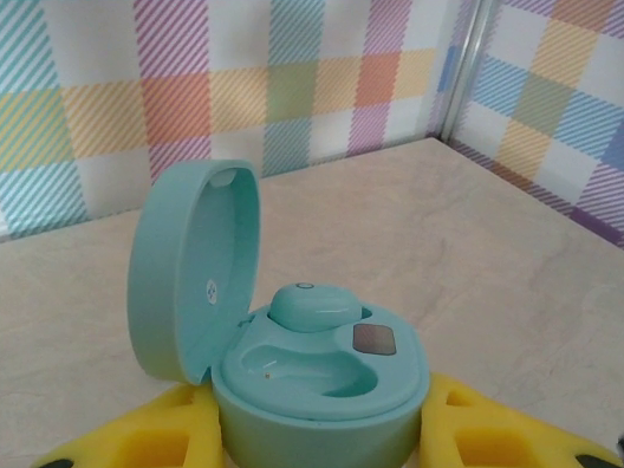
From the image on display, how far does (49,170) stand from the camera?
0.541 meters

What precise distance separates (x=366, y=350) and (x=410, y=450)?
1.9cm

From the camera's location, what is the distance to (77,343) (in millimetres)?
441

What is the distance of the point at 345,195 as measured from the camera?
0.707 meters

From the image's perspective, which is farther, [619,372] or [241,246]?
[619,372]

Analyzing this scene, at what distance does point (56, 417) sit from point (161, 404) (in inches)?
14.89

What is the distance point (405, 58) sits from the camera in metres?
0.795

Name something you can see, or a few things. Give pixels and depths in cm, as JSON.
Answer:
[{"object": "empty well", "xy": [290, 369], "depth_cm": 8.6}, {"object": "charging case", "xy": [319, 408], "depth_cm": 6.7}]

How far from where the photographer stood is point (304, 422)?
0.067 metres

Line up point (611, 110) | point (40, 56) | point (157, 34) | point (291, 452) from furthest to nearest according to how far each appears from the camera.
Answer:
point (611, 110), point (157, 34), point (40, 56), point (291, 452)

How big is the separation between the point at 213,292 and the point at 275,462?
0.039 metres

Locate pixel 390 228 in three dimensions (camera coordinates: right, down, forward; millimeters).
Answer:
(110, -7, 651)

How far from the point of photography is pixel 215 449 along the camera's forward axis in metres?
0.065

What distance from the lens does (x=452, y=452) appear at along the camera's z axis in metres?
0.063

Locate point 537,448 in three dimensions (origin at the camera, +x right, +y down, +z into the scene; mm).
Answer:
(31, 29, 62)

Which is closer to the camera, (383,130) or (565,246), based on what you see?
(565,246)

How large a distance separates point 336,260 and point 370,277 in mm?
48

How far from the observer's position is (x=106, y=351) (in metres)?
0.437
